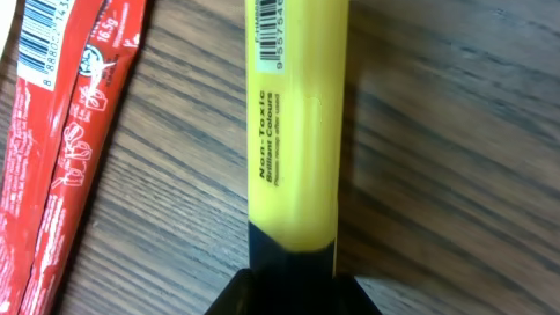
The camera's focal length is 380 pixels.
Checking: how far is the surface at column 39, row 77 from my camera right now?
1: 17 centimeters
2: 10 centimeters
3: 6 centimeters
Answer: 2
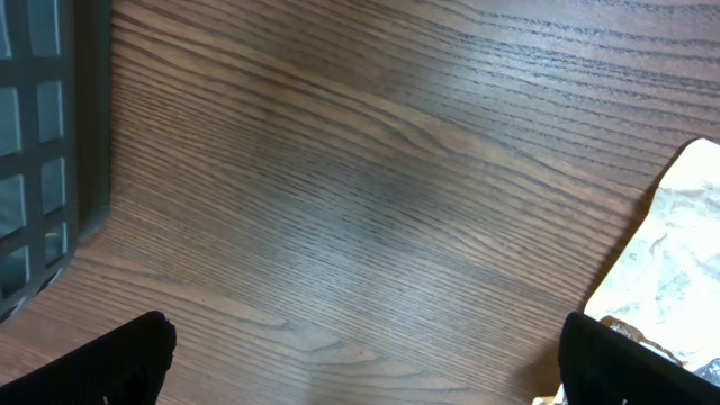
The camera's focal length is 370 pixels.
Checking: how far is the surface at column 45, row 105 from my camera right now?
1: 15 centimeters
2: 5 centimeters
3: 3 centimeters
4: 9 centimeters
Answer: 1
